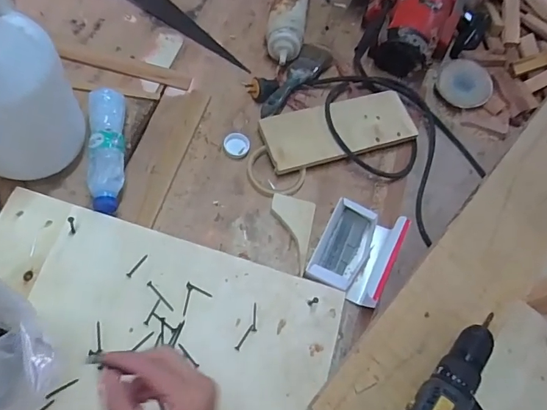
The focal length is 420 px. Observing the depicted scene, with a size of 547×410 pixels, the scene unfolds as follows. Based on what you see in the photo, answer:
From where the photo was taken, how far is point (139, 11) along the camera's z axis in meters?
0.75

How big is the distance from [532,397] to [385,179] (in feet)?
1.19

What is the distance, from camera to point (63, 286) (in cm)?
53.0

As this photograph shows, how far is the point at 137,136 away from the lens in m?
0.65

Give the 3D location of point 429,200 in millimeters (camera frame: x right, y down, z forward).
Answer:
(262, -8, 711)

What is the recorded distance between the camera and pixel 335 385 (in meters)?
0.52

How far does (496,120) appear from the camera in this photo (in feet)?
2.51

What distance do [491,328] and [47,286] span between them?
1.951 feet

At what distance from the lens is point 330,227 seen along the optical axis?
629 mm

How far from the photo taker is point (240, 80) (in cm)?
73.4

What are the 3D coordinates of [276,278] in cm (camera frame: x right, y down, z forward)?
(0.4, 10.1, 58.0)

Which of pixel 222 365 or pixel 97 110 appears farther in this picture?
pixel 97 110

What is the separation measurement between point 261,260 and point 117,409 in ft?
1.05

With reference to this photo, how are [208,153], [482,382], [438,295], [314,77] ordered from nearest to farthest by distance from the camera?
[482,382]
[438,295]
[208,153]
[314,77]

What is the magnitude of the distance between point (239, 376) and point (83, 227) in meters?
0.28

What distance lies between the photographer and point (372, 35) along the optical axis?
0.76 meters

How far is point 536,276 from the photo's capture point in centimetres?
61.1

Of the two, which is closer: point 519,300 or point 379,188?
point 519,300

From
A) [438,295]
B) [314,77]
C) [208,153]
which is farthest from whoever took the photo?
[314,77]

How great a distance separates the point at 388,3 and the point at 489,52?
0.23 m

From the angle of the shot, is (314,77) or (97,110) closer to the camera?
(97,110)

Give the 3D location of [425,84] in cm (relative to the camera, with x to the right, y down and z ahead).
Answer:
(28.5, -22.6, 79.2)

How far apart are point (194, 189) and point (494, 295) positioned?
46.4cm
